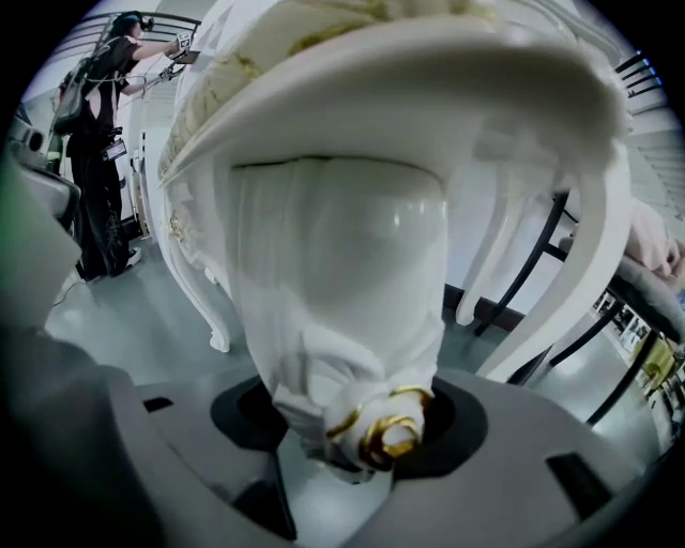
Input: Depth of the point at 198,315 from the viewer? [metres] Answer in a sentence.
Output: The point at 198,315 has a depth from the camera of 0.469 m.
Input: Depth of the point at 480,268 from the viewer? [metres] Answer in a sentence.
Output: The point at 480,268 has a depth from the camera of 0.432 m.
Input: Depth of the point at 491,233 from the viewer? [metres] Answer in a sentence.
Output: The point at 491,233 has a depth from the camera of 0.400 m.
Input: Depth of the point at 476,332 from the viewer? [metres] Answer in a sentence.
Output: The point at 476,332 has a depth from the camera of 0.497 m.
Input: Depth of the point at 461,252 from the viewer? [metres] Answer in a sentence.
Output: The point at 461,252 has a depth from the camera of 0.517 m.
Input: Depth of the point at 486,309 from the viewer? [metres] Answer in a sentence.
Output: The point at 486,309 has a depth from the camera of 0.512 m.
